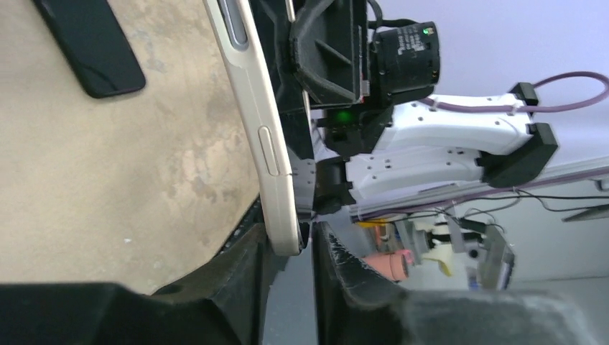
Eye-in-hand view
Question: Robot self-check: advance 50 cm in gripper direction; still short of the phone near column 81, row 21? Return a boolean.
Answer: false

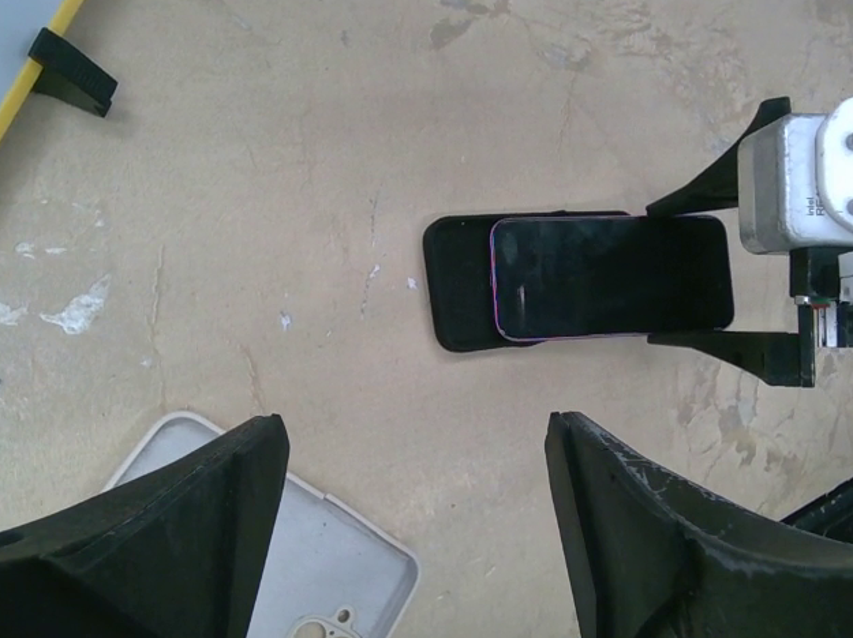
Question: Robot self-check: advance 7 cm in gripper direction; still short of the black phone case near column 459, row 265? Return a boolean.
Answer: true

